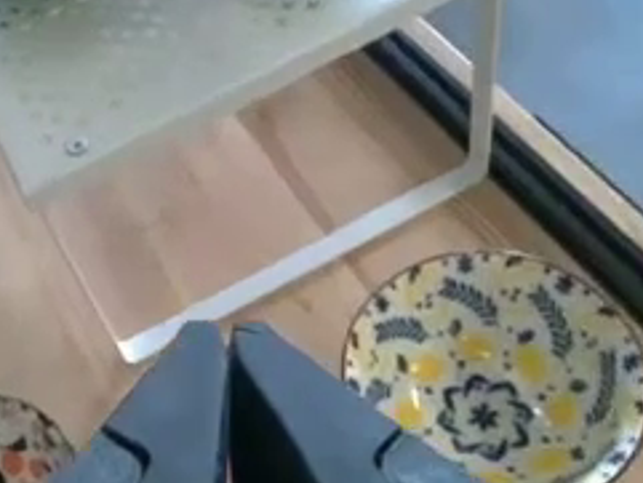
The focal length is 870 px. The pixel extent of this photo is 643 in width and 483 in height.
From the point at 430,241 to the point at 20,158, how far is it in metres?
0.234

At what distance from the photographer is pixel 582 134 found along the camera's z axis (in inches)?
62.79

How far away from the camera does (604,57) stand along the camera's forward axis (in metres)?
1.701

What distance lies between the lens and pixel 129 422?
75 millimetres

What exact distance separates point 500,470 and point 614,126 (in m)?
1.307

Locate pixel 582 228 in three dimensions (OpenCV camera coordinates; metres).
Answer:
(0.127, -0.007, 0.468)

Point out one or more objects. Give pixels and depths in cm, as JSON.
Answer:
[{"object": "yellow bowl", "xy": [494, 366], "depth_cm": 42.8}]

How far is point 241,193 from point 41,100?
0.581ft

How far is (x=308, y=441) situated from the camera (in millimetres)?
74

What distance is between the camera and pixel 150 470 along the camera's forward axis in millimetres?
67

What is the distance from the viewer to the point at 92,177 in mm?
343

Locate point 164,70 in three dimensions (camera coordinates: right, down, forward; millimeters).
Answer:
(-68, -73, 364)

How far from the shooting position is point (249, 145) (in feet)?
1.773

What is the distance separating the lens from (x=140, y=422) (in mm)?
75

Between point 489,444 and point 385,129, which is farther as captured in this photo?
point 385,129

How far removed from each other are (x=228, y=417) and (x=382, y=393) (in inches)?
13.08

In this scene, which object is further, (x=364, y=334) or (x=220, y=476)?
(x=364, y=334)

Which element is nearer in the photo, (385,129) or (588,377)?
(588,377)
